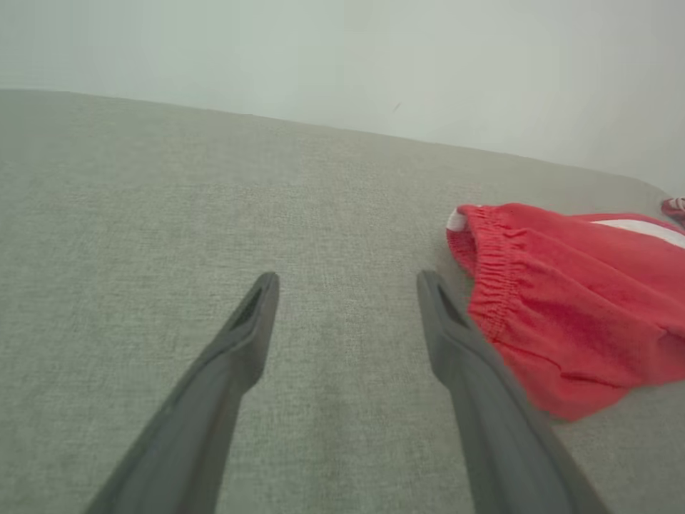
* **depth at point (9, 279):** 17.1 cm
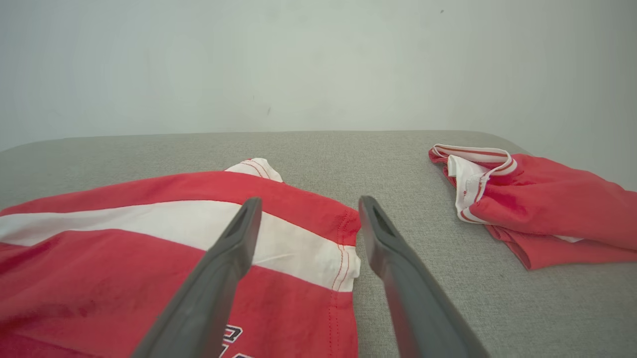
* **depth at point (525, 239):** 20.9 cm
